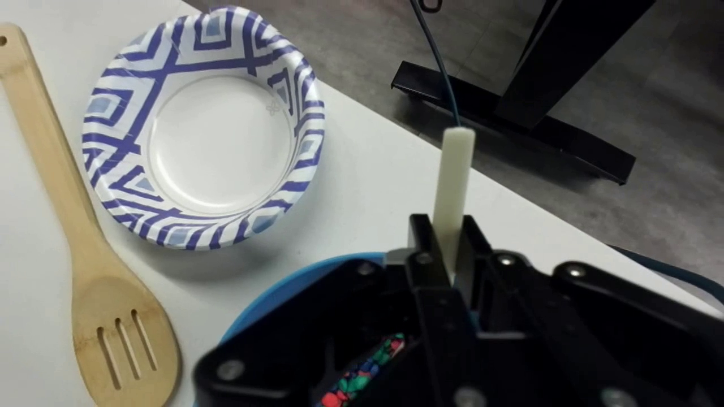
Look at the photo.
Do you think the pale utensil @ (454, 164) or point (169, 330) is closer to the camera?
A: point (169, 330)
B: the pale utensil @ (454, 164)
B
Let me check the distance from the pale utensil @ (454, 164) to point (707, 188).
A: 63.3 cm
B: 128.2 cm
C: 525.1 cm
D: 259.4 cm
B
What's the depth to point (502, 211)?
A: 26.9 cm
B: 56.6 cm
A
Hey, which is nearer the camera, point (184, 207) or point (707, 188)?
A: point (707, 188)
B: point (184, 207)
B
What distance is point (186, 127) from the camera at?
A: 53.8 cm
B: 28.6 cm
B
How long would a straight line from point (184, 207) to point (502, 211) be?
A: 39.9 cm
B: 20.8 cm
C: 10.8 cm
B
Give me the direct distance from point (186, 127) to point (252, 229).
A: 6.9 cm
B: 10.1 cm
B
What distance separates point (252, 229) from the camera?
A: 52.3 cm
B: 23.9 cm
B
